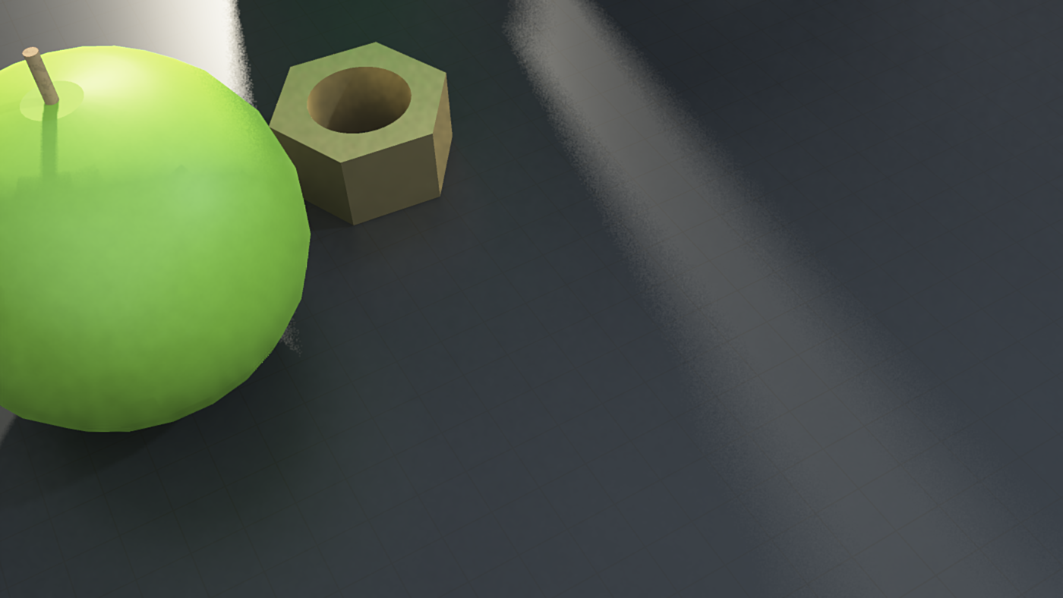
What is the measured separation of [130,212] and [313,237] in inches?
3.21

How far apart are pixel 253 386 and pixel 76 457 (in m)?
0.037

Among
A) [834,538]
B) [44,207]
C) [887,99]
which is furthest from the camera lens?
[887,99]

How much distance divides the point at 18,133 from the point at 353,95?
104mm

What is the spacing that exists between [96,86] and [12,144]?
0.018 m

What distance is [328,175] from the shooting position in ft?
0.847

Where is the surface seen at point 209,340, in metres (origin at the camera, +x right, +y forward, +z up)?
(-0.057, 0.197, -0.007)

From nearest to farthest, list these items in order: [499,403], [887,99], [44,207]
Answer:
[44,207] → [499,403] → [887,99]

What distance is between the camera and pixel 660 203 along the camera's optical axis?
0.884ft

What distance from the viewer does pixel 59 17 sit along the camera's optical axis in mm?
325

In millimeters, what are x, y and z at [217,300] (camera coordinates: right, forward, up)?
(-55, 195, 0)

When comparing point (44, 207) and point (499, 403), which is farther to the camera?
point (499, 403)

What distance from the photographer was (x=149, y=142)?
7.45 inches

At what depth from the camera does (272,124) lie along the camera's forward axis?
26.0 centimetres

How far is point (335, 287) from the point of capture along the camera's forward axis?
25.4 centimetres

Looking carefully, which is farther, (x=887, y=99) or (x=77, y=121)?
(x=887, y=99)

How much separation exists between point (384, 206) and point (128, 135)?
85 mm

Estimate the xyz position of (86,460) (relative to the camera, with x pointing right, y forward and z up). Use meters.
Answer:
(-0.090, 0.225, -0.032)

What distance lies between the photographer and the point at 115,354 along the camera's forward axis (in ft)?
0.620

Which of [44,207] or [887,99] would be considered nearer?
[44,207]

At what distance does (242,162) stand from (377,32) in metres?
0.128

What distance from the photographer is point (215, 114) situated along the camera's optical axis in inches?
7.90

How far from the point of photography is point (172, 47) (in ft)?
1.030
